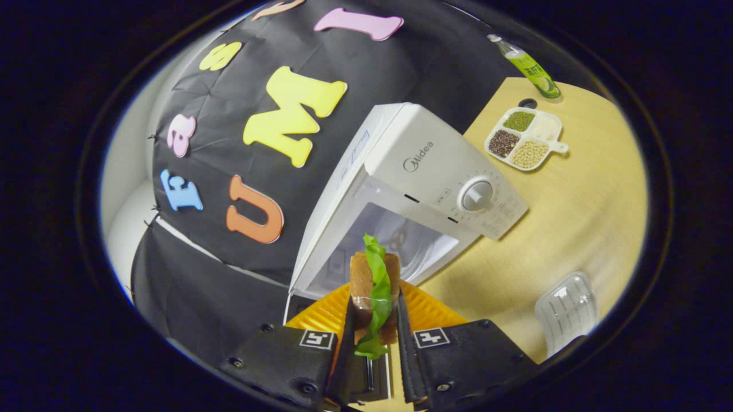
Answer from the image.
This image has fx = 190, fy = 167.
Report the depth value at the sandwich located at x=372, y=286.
Roughly 4.3 in.
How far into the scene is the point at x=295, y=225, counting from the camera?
Roughly 29.3 in.
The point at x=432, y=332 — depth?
Roughly 2.5 in.
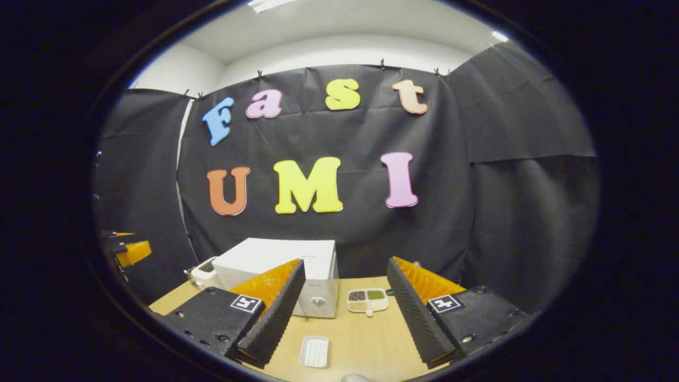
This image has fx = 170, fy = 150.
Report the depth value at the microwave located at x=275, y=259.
Roughly 19.7 in.
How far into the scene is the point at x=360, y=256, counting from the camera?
Roughly 33.2 in.
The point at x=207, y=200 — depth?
Roughly 33.1 in.
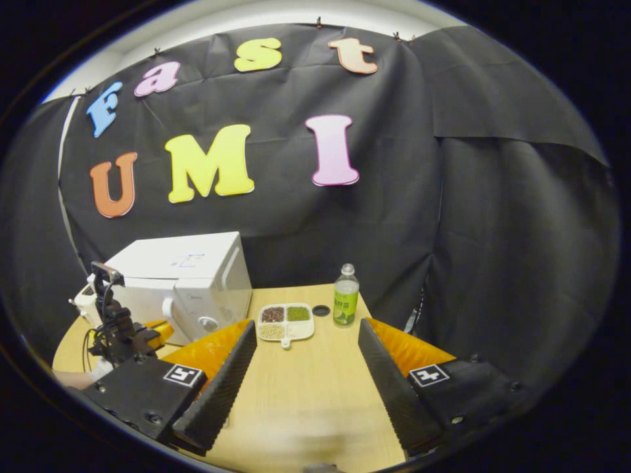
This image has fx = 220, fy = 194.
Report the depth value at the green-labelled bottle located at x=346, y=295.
Roughly 18.9 in.
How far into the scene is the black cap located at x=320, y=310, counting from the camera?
Roughly 23.4 in.
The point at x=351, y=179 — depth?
Roughly 28.9 in.
